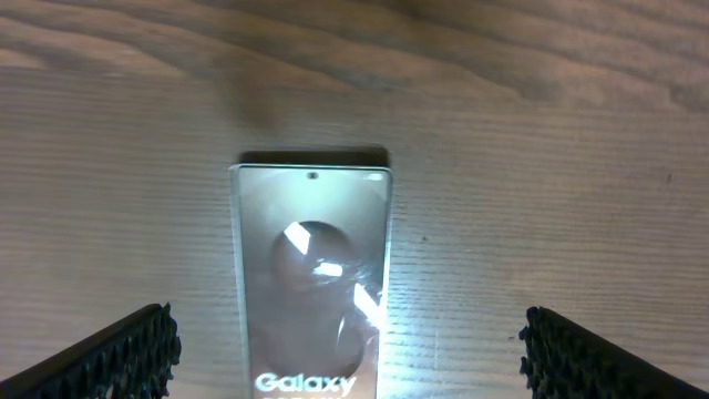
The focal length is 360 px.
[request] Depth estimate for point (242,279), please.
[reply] 0.197 m
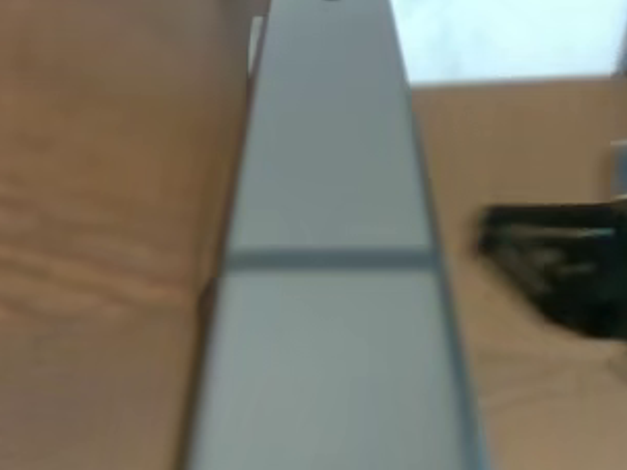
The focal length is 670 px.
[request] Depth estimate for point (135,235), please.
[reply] 0.472 m
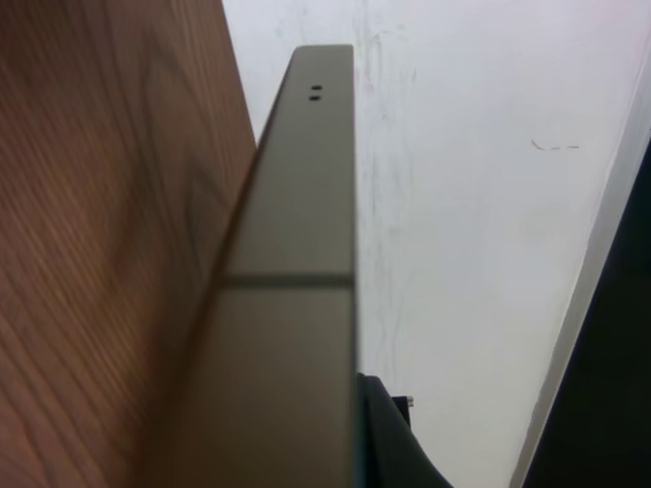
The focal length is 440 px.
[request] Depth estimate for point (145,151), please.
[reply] 0.370 m
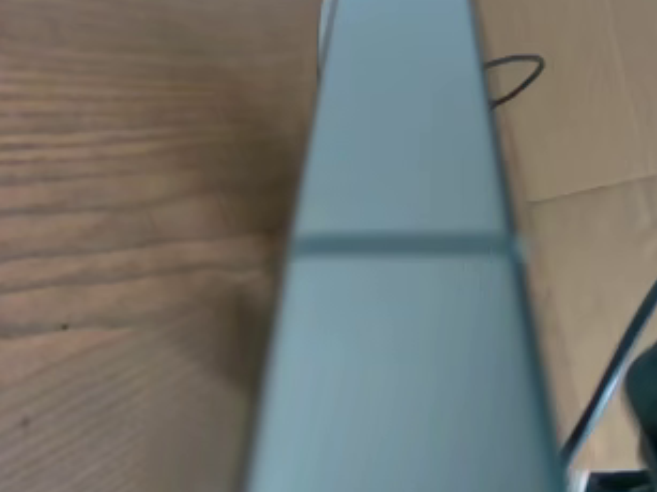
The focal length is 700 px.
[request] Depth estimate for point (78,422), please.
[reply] 0.299 m
